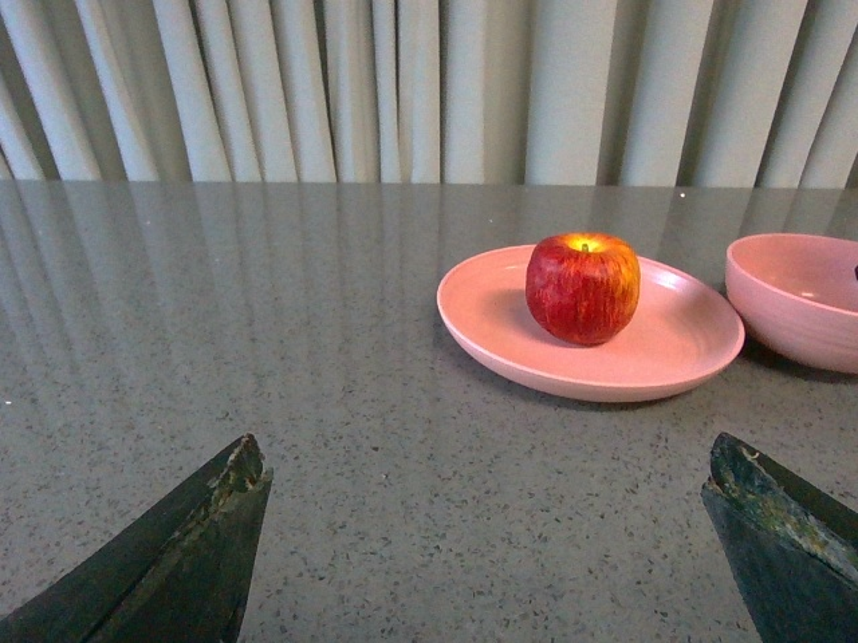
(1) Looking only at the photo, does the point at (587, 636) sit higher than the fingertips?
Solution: Nope.
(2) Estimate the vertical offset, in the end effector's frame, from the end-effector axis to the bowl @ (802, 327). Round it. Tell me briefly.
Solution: Go 0.08 metres down.
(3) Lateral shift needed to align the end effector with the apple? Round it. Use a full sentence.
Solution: For the fingers to line up with the apple, the hand should shift 0.08 metres to the right.
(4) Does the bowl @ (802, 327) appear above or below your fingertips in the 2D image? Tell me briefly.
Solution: In the 2D image, the bowl @ (802, 327) is above the fingertips.
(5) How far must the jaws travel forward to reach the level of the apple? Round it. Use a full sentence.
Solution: Ignoring sideways offset, the apple is ahead of the fingertips along the gripper's pointing direction by 0.20 metres.
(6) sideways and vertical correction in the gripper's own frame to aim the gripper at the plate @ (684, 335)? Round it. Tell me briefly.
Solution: You'd move 0.16 metres to the right and 0.11 metres down.
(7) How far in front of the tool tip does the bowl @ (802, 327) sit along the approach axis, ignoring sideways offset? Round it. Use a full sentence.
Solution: The gripper's remaining advance to be level with the bowl is 0.18 metres.
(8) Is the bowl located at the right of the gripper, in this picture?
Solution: Yep
